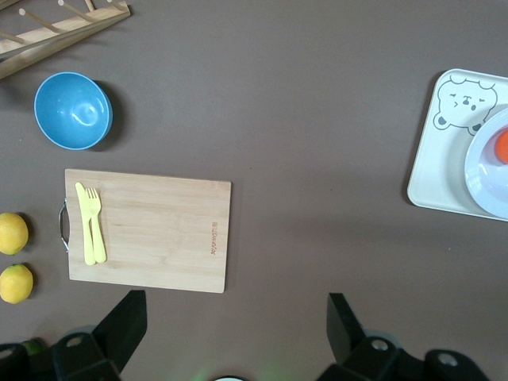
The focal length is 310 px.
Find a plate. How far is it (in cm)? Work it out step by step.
Location: (490, 181)
Opposite edges: (486, 122), (486, 210)
Apparent span = 210 − 122 = 88 px
Physical span ≈ 17.4 cm
Distance from the camera = focal length × physical span ÷ apparent span = 310 × 17.4 ÷ 88 = 61.3 cm
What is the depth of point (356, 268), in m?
0.650
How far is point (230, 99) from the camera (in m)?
0.587
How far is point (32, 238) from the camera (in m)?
0.643
